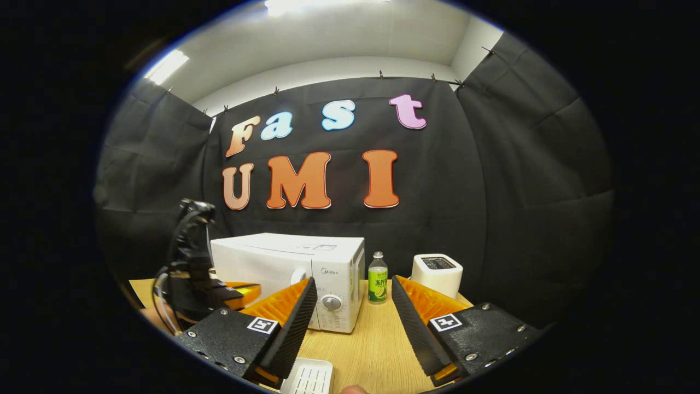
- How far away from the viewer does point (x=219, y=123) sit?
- Somewhere near 952 millimeters.
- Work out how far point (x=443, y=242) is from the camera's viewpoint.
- Point (x=443, y=242) sits about 681 millimeters away.
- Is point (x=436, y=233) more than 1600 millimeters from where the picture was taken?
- no
